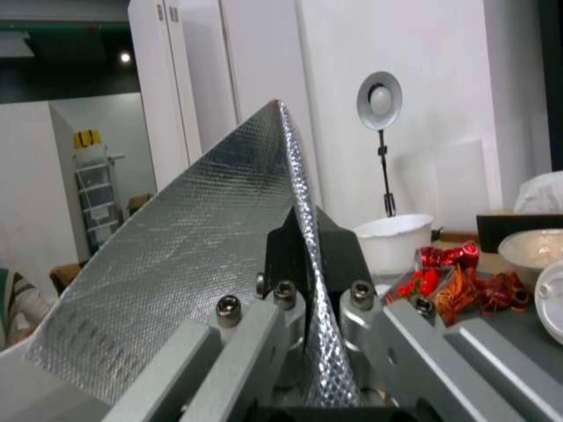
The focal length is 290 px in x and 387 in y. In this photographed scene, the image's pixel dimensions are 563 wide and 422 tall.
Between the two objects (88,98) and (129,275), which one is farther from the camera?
(88,98)

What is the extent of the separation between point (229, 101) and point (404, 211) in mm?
941

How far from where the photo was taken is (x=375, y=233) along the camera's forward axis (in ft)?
3.021

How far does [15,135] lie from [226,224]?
3.787 meters

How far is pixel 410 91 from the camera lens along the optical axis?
102.6 centimetres

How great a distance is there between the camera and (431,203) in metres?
1.017

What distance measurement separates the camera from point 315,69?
4.984 ft

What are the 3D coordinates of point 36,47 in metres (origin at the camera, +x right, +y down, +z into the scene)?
(-3.929, -2.012, 4.547)

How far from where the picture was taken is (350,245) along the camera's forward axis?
117 millimetres

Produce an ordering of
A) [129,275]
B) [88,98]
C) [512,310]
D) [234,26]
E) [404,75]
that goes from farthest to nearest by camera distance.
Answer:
[88,98] → [234,26] → [404,75] → [512,310] → [129,275]

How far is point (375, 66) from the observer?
1.155m

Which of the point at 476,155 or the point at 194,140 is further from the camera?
the point at 194,140

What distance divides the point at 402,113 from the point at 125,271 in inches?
43.45

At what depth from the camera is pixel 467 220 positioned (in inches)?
34.30

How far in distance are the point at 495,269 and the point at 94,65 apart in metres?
6.441

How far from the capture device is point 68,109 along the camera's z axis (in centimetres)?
503.4

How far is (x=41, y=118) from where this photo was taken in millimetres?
2939

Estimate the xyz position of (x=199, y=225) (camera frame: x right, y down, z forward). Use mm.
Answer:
(-49, 5, 170)

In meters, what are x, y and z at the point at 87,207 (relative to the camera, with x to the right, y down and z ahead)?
(-2.414, -0.056, 3.530)

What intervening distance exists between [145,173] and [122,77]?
1542 millimetres

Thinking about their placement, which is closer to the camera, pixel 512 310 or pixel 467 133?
pixel 512 310

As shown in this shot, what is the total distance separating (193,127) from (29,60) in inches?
220.95

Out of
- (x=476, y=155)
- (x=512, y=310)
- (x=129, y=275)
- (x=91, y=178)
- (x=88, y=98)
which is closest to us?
(x=129, y=275)
